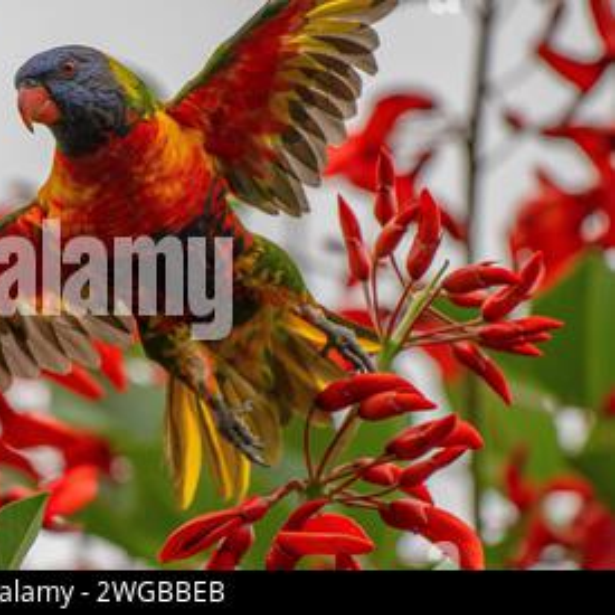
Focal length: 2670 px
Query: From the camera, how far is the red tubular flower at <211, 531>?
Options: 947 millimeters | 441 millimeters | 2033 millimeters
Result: 947 millimeters
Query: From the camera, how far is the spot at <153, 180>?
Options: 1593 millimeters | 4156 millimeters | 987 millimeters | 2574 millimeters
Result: 987 millimeters
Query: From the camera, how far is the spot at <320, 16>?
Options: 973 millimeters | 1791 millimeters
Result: 973 millimeters
